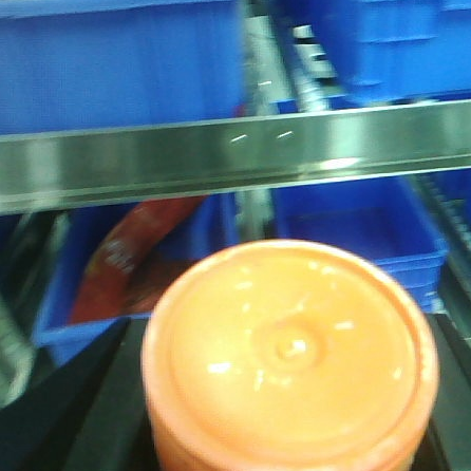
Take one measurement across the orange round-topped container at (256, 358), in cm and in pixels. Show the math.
Physical size ≈ 4.8 cm
Opposite edges: (142, 358), (437, 358)
Apparent size = 437 − 142 = 295 px
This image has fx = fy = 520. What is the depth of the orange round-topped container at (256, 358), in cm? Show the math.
Depth = focal length × physical size / apparent size = 520 × 4.8 / 295 = 8.5 cm
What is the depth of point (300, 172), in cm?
66.2
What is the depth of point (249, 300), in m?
0.091
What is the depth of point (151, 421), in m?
0.083
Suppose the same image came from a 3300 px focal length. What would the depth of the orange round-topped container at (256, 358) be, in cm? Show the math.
Depth = focal length × physical size / apparent size = 3300 × 4.8 / 295 = 53.7 cm
